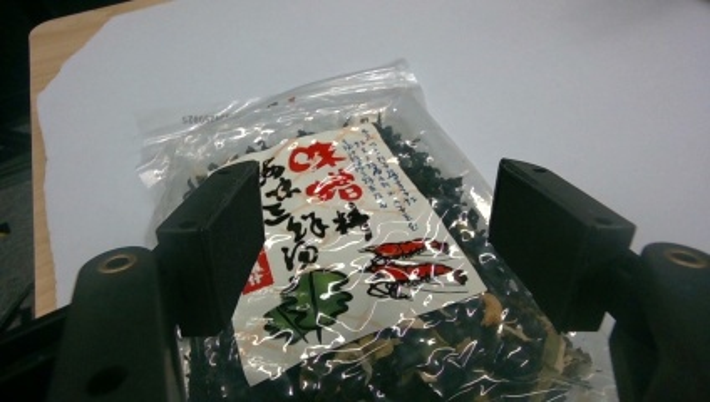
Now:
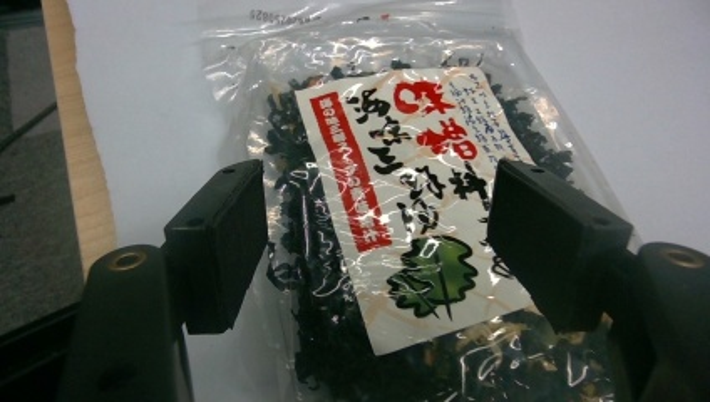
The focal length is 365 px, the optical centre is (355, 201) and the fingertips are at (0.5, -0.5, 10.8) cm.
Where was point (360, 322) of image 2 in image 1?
[237, 357]
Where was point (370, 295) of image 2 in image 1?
[247, 331]
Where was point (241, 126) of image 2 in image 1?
[162, 208]
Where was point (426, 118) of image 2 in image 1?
[316, 172]
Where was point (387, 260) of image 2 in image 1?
[267, 298]
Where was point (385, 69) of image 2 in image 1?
[285, 140]
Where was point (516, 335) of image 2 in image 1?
[389, 350]
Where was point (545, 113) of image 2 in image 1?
[439, 148]
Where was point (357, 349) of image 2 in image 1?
[234, 382]
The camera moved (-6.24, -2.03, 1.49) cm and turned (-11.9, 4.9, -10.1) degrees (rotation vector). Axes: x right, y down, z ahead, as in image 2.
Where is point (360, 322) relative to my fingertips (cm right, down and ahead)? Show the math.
In image 1: (237, 357)
Lens distortion: small
Corrected for the turn = (237, 357) rotated by (11.9, -4.9, 10.1) degrees = (191, 253)
Parallax in x = 191 − 360 = -169 px
Pixels from centre = 191 − 355 = -164 px
Depth = (focal length × move right − pixels from centre × move ahead) ÷ parallax = (365 × (-6.24) − (-164) × 1.49) ÷ (-169) = (-2277.6 − (-244.36)) ÷ (-169) = -2033.24 ÷ (-169) = 12.0 cm
Right of the camera = (x − centre x) × depth ÷ focal length = (360 − 355) × 12.0 ÷ 365 = 0.2 cm
Down from the camera = (y − centre y) × depth ÷ focal length = (322 − 201) × 12.0 ÷ 365 = 4.0 cm
From the fingertips = (right, down, depth) − fingertips = (0.2, 4.0, 12.0) − (0.5, -0.5, 10.8) = (-0.3, 4.5, 1.2) cm
Between the fingers? no
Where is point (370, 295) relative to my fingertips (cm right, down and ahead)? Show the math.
In image 1: (247, 331)
Lens distortion: small
Corrected for the turn = (247, 331) rotated by (11.9, -4.9, 10.1) degrees = (203, 230)
Parallax in x = 203 − 370 = -167 px
Pixels from centre = 203 − 355 = -152 px
Depth = (focal length × move right − pixels from centre × move ahead) ÷ parallax = (365 × (-6.24) − (-152) × 1.49) ÷ (-167) = (-2277.6 − (-226.48)) ÷ (-167) = -2051.12 ÷ (-167) = 12.3 cm
Right of the camera = (x − centre x) × depth ÷ focal length = (370 − 355) × 12.3 ÷ 365 = 0.5 cm
Down from the camera = (y − centre y) × depth ÷ focal length = (295 − 201) × 12.3 ÷ 365 = 3.2 cm
From the fingertips = (right, down, depth) − fingertips = (0.5, 3.2, 12.3) − (0.5, -0.5, 10.8) = (0.0, 3.7, 1.5) cm
Between the fingers? no
